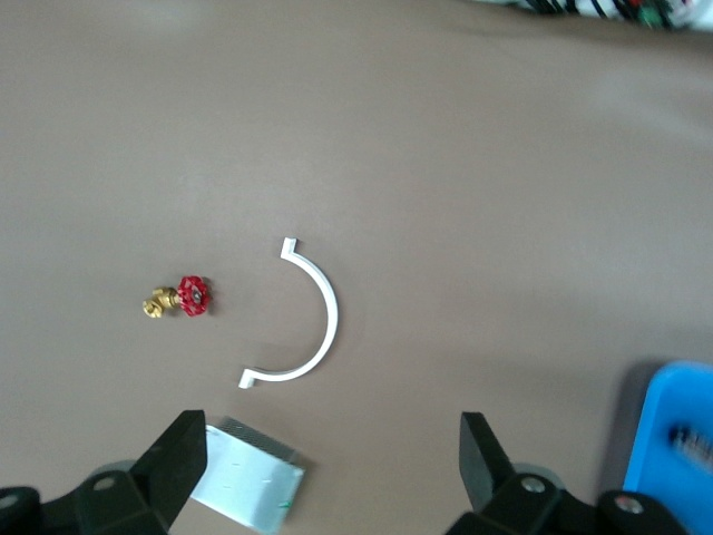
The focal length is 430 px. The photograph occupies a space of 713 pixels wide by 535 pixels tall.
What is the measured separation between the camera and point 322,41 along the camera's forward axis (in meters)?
0.53

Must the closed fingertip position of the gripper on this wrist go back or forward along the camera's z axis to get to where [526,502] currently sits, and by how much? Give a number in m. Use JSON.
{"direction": "back", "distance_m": 0.066}

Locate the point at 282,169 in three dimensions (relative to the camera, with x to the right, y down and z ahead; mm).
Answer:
(-98, -129, 543)

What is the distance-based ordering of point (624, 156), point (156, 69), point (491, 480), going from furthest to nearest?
point (156, 69), point (624, 156), point (491, 480)

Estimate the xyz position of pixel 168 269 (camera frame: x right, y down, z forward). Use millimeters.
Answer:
(-252, -4, 567)

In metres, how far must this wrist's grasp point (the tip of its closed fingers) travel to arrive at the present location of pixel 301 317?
0.39

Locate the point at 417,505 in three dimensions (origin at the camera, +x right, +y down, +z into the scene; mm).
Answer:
(72, 295, 544)

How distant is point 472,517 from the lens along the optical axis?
8.6cm

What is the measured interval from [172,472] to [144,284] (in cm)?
50.7

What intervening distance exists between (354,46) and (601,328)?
1.477ft

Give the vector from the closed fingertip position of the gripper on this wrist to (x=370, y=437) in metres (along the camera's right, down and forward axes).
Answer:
(0.023, 0.147, 0.382)

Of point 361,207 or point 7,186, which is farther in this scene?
point 7,186

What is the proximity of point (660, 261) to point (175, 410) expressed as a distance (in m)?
0.63

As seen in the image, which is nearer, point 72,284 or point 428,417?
point 428,417

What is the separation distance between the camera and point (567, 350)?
1.685 feet

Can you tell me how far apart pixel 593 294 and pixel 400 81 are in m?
0.34

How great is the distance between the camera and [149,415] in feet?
1.90

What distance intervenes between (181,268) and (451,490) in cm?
44.8

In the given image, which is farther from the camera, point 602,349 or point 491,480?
point 602,349

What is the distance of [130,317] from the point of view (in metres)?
0.58

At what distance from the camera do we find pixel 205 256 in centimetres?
56.0

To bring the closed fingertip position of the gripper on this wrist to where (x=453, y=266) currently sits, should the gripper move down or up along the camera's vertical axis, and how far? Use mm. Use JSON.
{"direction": "up", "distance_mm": 69}

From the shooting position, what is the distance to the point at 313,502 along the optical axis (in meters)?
0.56

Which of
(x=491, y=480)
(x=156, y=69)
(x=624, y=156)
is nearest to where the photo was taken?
(x=491, y=480)

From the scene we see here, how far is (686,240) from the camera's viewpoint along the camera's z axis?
49.2 centimetres

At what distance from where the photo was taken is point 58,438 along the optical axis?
0.60 meters

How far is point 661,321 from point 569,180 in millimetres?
197
